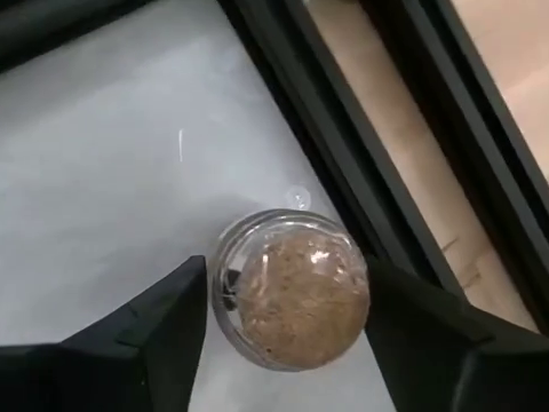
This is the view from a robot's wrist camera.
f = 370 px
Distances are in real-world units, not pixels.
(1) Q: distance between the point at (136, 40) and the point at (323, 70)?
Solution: Around 7.6 cm
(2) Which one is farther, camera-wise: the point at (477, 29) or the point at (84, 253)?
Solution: The point at (477, 29)
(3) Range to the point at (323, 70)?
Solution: Around 15.0 cm
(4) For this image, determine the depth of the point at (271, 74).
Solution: Around 15.2 cm
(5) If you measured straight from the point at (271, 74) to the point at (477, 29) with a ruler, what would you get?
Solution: Around 9.8 cm
